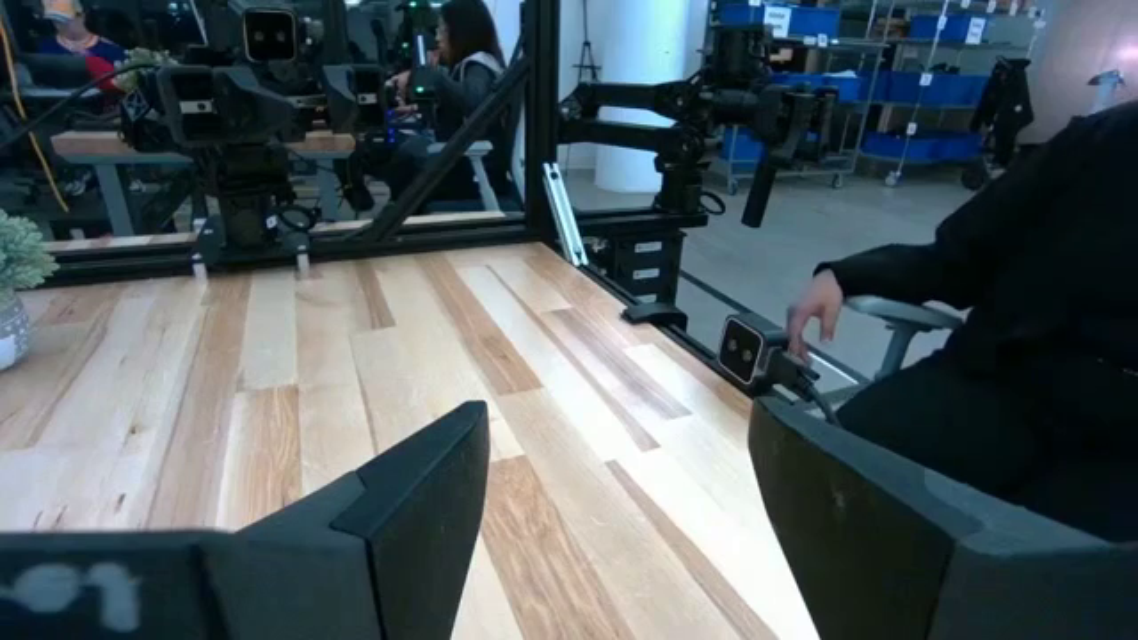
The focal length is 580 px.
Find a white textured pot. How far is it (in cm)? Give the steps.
Location: (13, 317)
Edges: (15, 296), (15, 363)
Apparent span = 363 − 296 = 67 px
True span ≈ 5.3 cm
Depth = focal length × true span / apparent span = 580 × 5.3 / 67 = 45.9 cm
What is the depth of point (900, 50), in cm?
437.0
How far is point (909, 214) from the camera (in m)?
4.389
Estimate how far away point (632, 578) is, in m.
0.295
